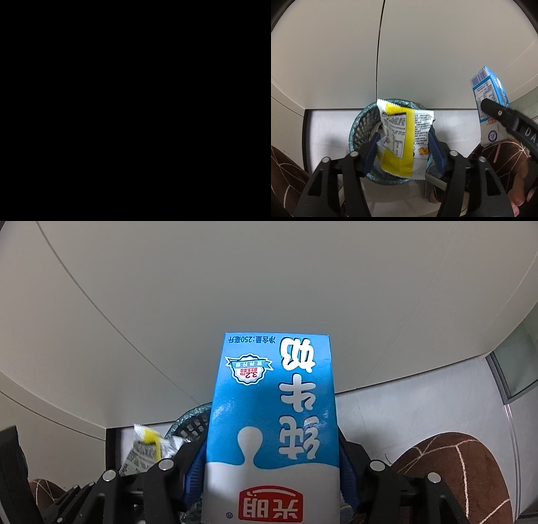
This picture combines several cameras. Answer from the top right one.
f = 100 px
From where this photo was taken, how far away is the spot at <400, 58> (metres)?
Roughly 0.199 metres.
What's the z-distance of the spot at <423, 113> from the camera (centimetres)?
Depth: 10.7 centimetres.
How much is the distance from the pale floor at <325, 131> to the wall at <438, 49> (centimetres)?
Estimated: 63.4 centimetres.
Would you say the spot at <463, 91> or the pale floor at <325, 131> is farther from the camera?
I think the pale floor at <325, 131>.
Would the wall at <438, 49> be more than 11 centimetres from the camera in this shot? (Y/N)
Y
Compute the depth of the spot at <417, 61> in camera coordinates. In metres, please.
Somewhere near 0.208 metres.
